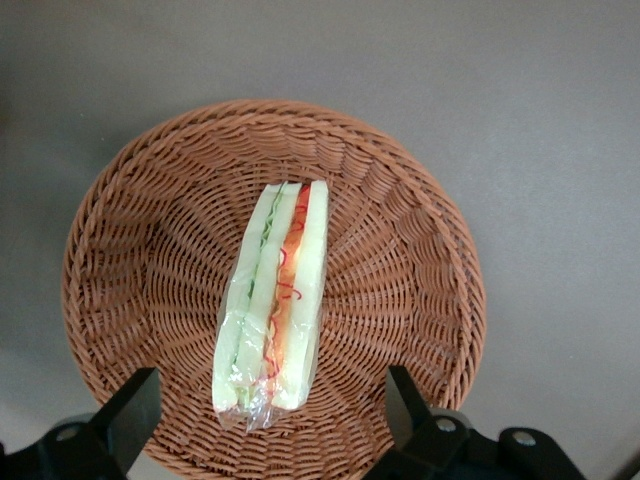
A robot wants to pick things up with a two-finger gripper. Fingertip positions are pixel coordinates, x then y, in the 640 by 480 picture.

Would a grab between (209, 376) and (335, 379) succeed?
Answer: Yes

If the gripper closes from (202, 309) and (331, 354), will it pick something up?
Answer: Yes

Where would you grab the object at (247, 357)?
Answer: [[198, 320], [334, 337]]

